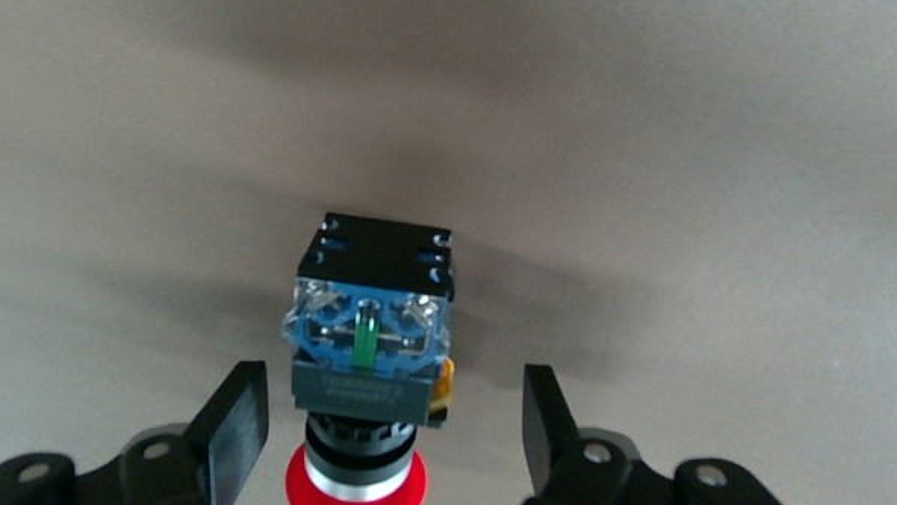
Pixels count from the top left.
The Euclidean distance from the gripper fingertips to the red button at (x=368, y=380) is 3 centimeters.
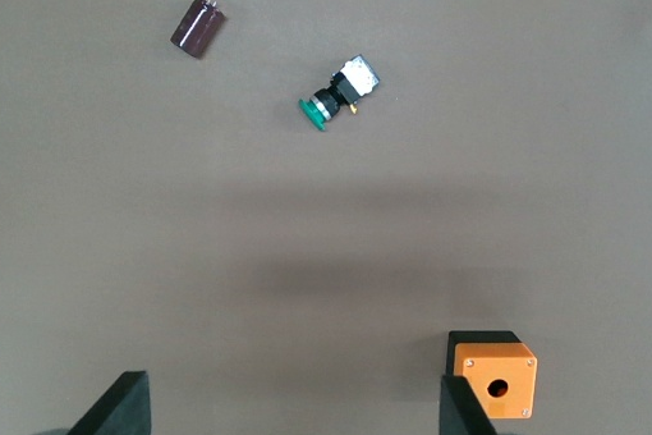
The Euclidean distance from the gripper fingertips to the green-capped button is 37 centimeters.
